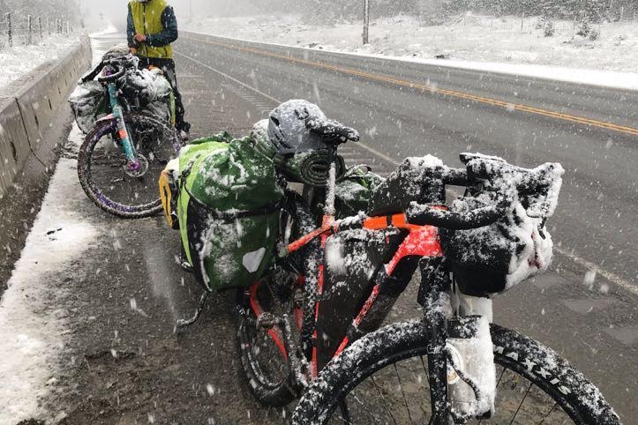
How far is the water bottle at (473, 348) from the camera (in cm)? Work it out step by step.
Endpoints: (473, 296), (473, 417)
True size ≈ 33.1 cm
Apparent size = 417 − 296 = 121 px
Focal length ≈ 510 px
Distance = focal length × true size ÷ apparent size = 510 × 33.1 ÷ 121 = 139.5 cm
